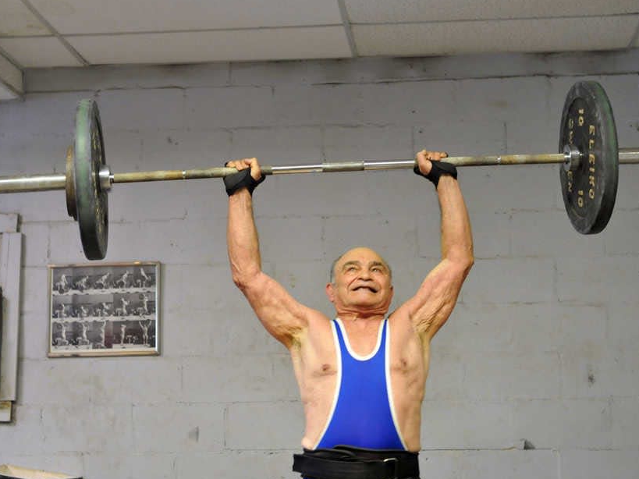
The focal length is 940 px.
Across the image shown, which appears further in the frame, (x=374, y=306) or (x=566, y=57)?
(x=566, y=57)

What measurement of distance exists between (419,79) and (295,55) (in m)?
0.53

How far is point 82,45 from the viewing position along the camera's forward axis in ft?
12.5

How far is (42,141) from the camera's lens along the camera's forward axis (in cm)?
400

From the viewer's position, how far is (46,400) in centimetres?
380

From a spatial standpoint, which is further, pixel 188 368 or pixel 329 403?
pixel 188 368

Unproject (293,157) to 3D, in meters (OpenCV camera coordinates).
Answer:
(-0.11, -0.34, 3.87)

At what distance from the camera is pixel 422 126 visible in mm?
3850

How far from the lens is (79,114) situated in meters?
2.55

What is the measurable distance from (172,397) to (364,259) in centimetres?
137

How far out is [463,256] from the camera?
2669 millimetres

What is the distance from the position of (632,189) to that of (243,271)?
1865 mm

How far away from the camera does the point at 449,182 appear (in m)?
2.70

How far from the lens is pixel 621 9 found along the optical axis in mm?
3457

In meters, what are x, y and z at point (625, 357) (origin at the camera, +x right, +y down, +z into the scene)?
(1.20, 0.46, 3.63)

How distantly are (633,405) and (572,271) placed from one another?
1.85ft

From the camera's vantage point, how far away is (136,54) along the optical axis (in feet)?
12.8

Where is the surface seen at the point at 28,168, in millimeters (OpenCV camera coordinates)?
(-1232, -302, 3992)

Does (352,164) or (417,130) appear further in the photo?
(417,130)

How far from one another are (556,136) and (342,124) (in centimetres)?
88

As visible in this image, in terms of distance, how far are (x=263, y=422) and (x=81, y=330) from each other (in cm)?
83
